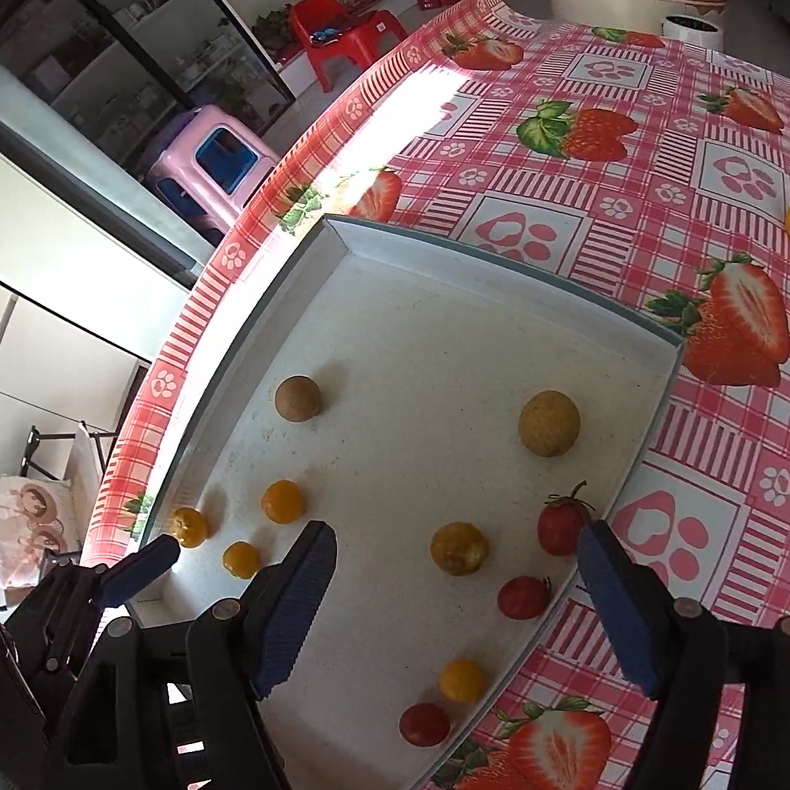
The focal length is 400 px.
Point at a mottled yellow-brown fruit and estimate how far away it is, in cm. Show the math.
Location: (551, 421)
Opposite edges: (535, 452), (564, 394)
Apparent size = sqrt((564 - 535)^2 + (452 - 394)^2) = 65 px
Actual size: about 2.6 cm
Distance from the camera = focal length * actual size / apparent size = 400 * 2.6 / 65 = 16.0 cm
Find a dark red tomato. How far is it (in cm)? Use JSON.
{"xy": [423, 722], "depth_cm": 14.0}
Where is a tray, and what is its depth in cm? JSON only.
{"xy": [427, 341], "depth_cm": 20.3}
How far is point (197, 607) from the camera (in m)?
0.199
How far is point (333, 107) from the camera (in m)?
0.208
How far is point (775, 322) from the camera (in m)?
0.157
